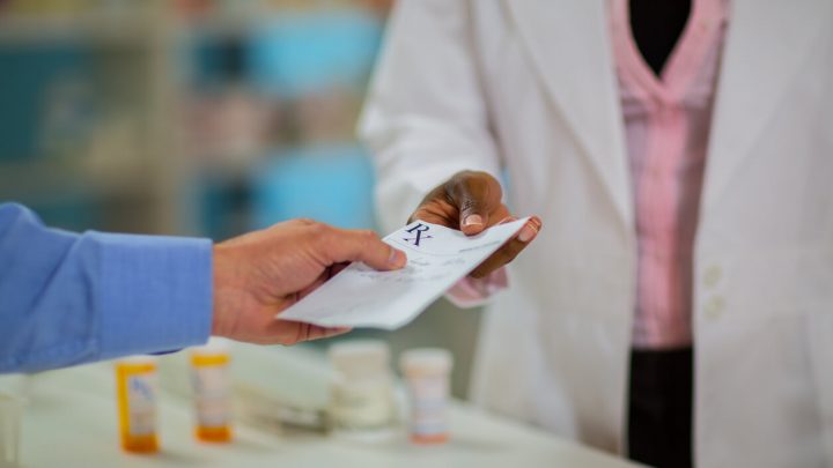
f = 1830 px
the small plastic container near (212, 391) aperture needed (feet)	0.1
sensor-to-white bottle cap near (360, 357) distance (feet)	4.4
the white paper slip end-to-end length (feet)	0.5
